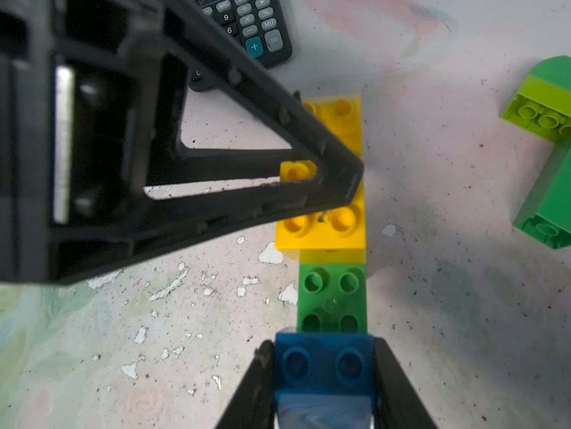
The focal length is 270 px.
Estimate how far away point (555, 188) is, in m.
0.188
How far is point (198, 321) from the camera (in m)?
0.227
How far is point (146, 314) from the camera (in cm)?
23.6
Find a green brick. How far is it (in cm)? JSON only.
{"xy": [333, 289], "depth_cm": 10.4}
